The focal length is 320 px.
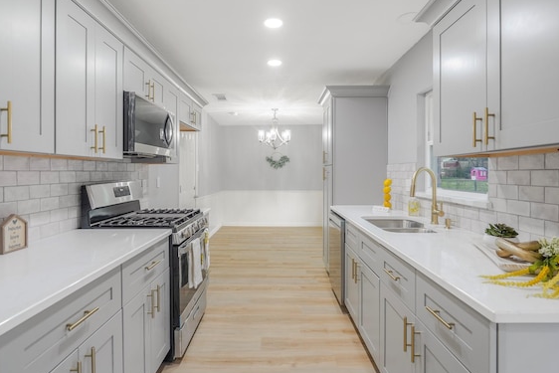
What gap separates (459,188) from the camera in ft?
8.49

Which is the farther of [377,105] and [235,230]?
[235,230]

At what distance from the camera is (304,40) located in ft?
9.42

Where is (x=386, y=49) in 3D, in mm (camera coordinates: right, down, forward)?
(1056, -1360, 3128)

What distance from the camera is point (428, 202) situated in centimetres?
286

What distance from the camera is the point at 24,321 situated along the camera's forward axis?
0.94m

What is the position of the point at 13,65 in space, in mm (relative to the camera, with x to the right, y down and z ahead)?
(-1083, -494, 1263)

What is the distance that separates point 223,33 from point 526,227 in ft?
8.43

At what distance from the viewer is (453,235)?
2037 millimetres

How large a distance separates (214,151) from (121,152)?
4718 millimetres

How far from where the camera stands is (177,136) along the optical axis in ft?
10.5

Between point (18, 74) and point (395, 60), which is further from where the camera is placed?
point (395, 60)

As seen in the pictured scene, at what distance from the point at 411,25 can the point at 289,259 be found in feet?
11.4

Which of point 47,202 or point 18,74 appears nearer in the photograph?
point 18,74

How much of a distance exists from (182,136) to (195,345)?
2905 millimetres

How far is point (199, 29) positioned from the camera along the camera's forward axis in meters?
2.65

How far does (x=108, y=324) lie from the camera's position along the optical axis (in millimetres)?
1430

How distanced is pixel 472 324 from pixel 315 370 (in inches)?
57.2

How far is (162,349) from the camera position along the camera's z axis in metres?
2.10

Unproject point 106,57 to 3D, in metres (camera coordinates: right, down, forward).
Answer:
(-1.10, -0.82, 1.98)

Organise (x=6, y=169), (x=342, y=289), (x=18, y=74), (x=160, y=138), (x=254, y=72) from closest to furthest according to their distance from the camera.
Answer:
(x=18, y=74), (x=6, y=169), (x=160, y=138), (x=342, y=289), (x=254, y=72)

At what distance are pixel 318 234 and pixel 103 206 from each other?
4.98m

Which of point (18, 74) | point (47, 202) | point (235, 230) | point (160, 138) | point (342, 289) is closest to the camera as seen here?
point (18, 74)
